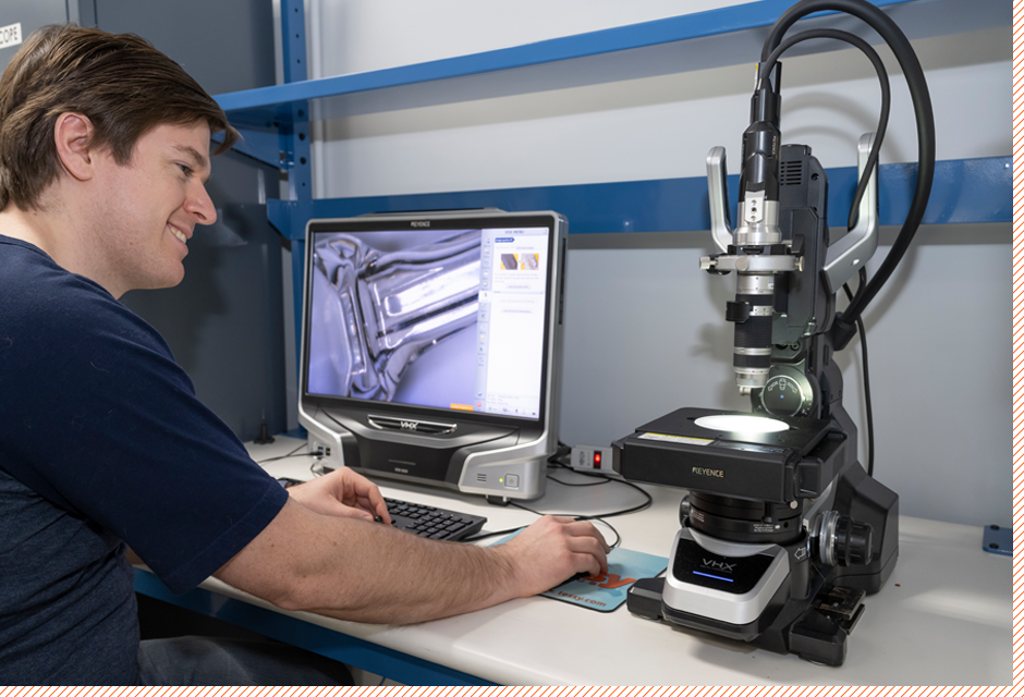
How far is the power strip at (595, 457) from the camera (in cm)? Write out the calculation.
Opposite edges: (570, 458), (612, 460)
Physical size: about 8.6 cm
Apparent size = sqrt((612 - 570)^2 + (460 - 458)^2) = 42 px
Focal length: about 710 px
Distance = focal length * physical size / apparent size = 710 * 8.6 / 42 = 145.4 cm
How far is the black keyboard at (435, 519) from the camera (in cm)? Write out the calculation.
Opposite edges: (384, 500), (486, 521)
Physical size: about 16.1 cm
Apparent size = sqrt((486 - 384)^2 + (521 - 500)^2) = 104 px
Distance = focal length * physical size / apparent size = 710 * 16.1 / 104 = 109.9 cm
